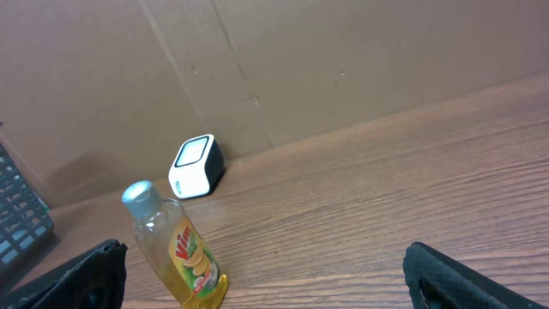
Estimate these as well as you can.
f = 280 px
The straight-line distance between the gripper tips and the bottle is 0.220 metres.
